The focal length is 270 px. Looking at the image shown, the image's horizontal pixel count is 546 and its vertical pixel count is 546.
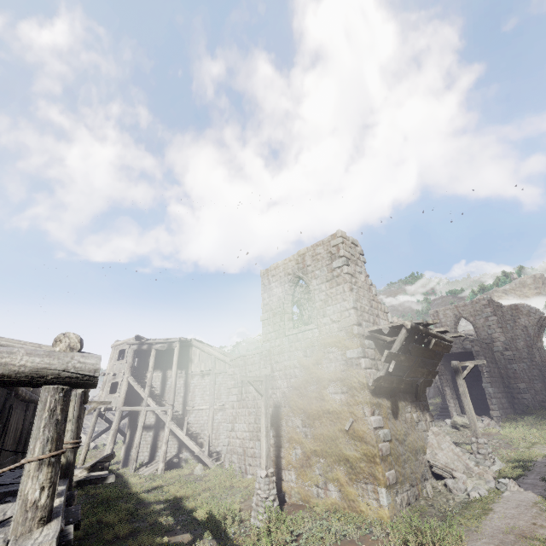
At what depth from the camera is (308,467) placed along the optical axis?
11.3 m

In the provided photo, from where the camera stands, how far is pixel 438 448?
12203mm

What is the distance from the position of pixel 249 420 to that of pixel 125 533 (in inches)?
293

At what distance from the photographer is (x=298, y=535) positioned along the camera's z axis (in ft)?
29.0

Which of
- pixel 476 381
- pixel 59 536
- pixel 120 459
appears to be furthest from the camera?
pixel 476 381

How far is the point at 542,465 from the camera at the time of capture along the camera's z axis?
12031 millimetres

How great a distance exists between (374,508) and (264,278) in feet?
38.1

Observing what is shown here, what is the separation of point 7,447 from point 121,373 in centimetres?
1438

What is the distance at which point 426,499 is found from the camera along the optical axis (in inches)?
406

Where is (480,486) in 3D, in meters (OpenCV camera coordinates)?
(7.70, 7.92, 10.12)

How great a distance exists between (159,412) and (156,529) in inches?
495

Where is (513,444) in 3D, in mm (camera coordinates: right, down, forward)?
(13986, 9961, 15898)

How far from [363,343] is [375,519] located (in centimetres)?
567

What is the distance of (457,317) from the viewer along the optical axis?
2969cm

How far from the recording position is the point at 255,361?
17.4 metres

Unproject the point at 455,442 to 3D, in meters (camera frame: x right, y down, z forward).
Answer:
(11.88, 11.05, 17.81)

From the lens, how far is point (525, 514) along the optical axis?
817 cm

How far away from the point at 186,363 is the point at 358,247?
19.6 metres

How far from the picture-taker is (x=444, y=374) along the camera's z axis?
25.1 metres

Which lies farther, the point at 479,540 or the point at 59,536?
the point at 479,540

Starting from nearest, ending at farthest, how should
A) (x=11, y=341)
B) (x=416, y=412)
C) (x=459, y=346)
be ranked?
1. (x=11, y=341)
2. (x=416, y=412)
3. (x=459, y=346)

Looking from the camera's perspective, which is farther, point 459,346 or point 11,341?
point 459,346

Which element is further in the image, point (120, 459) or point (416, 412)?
point (120, 459)
